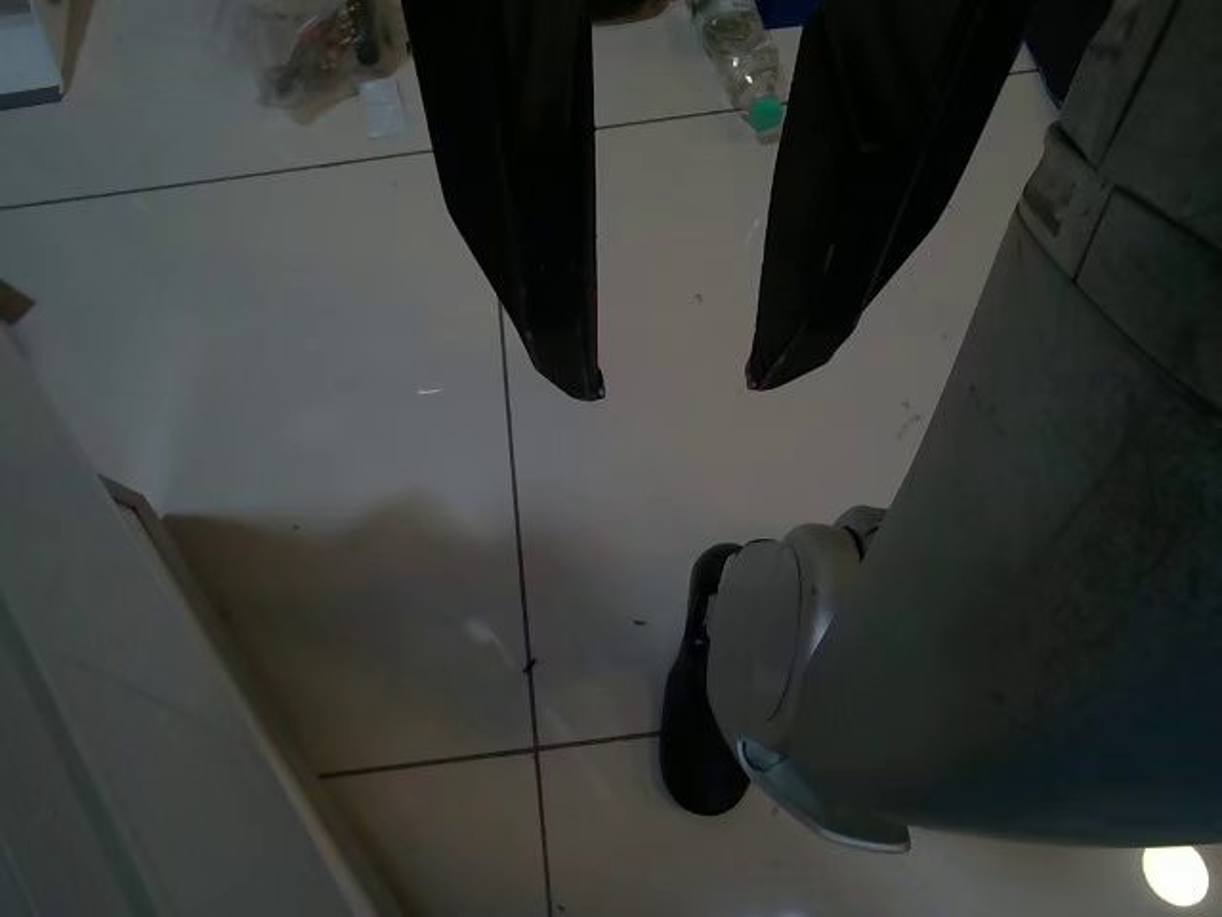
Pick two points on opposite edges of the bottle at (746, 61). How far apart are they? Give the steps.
True size ≈ 5.8 cm
Edges: (718, 76), (775, 48)
Apparent size = √((775 − 718)² + (76 − 48)²) = 64 px
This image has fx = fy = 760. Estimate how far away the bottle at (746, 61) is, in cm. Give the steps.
Distance from the camera = focal length × true size ÷ apparent size = 760 × 5.8 ÷ 64 = 68.9 cm
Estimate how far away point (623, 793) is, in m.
0.57
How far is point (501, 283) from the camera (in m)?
0.08
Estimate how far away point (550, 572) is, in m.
0.61
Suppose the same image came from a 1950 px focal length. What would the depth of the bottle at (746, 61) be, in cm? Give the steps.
Distance from the camera = focal length × true size ÷ apparent size = 1950 × 5.8 ÷ 64 = 176.7 cm
